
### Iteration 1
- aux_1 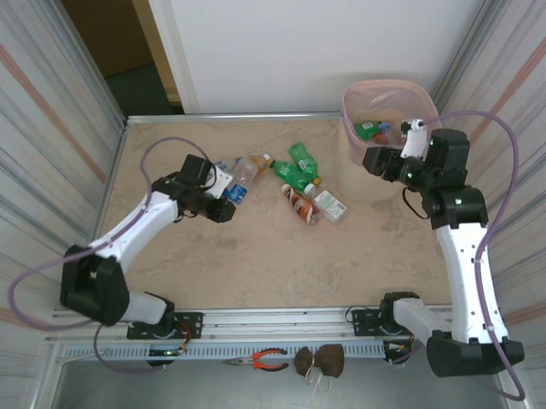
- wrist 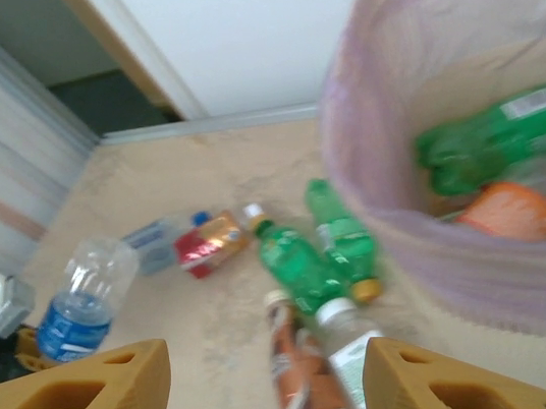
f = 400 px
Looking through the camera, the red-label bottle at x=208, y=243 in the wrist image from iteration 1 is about 0.53 meters away.

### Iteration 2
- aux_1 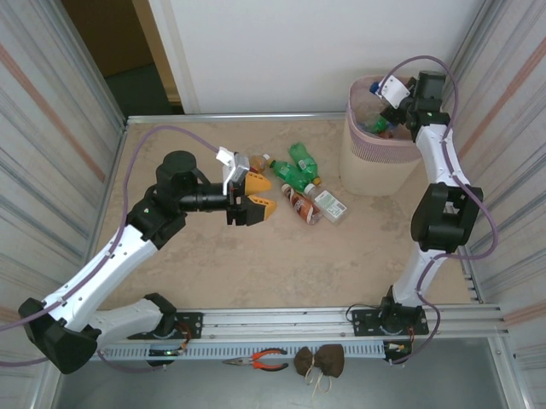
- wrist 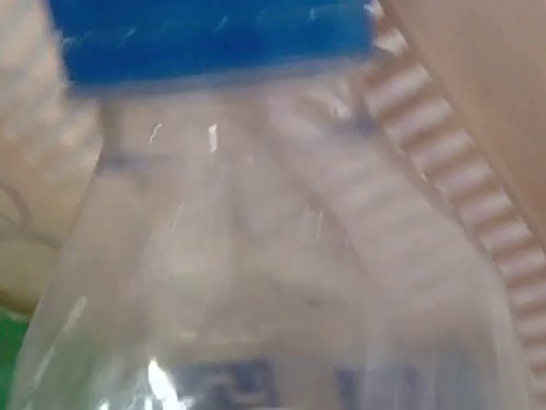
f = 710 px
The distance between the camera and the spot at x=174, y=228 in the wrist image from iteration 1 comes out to 0.58 meters.
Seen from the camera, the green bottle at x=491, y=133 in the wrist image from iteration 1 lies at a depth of 0.31 meters.
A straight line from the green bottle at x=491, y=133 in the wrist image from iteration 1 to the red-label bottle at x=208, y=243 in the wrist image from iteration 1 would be 0.35 meters long.
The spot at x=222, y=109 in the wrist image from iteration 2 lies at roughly 0.07 meters from the camera.
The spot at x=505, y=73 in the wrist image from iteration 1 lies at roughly 0.33 meters from the camera.
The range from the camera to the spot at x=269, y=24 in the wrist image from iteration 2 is 0.07 meters.
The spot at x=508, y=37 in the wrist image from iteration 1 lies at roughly 0.31 meters from the camera.
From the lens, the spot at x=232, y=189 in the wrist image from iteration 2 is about 0.07 meters away.
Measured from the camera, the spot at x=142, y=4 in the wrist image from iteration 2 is 0.07 meters away.
